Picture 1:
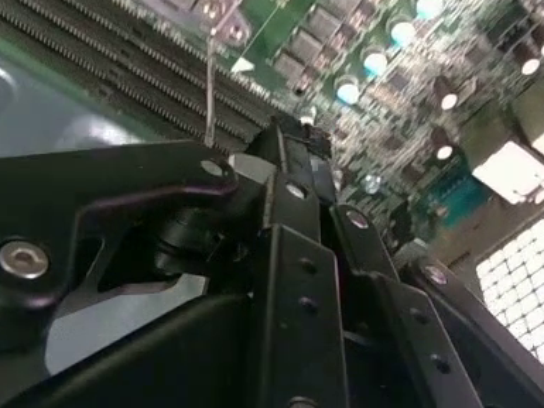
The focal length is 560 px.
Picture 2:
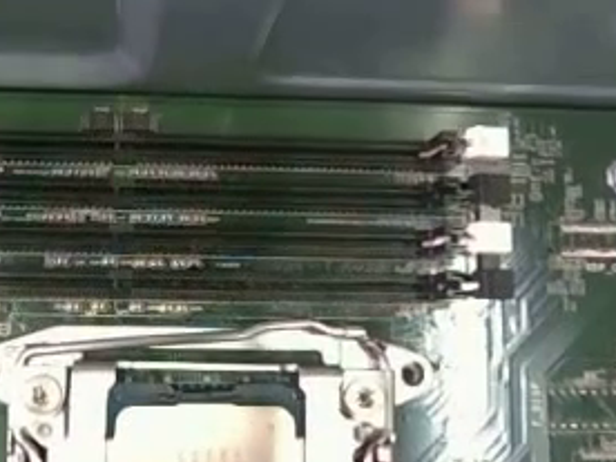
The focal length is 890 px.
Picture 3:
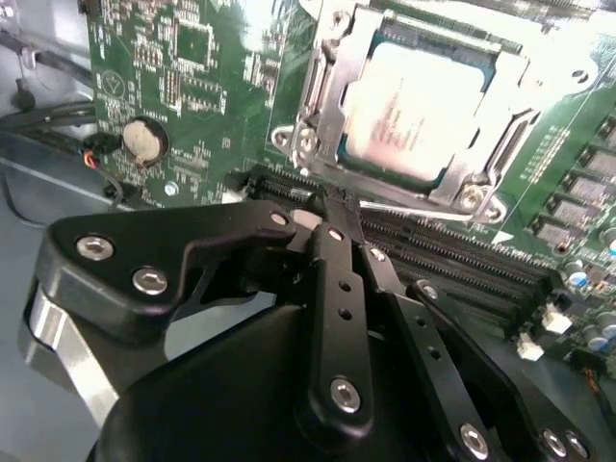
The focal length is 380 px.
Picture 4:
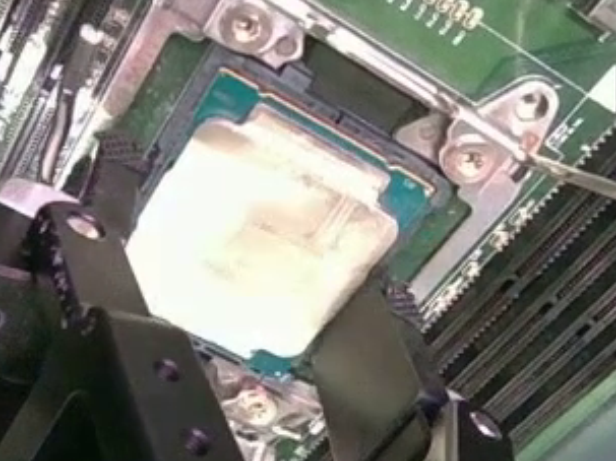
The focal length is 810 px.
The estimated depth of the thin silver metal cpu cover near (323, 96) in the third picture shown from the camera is 145 millimeters.
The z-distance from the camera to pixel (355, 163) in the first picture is 231 millimeters.
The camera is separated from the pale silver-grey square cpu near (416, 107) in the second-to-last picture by 137 millimeters.
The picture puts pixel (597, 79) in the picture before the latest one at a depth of 123 millimeters.
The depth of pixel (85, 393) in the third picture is 66 millimeters.
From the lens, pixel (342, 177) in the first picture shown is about 236 millimeters away.
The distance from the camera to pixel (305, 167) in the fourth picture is 146 millimeters.
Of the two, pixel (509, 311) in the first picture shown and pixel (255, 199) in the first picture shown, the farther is pixel (509, 311) in the first picture shown.
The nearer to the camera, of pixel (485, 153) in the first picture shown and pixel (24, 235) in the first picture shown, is pixel (24, 235) in the first picture shown.
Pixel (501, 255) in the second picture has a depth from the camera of 194 millimeters.
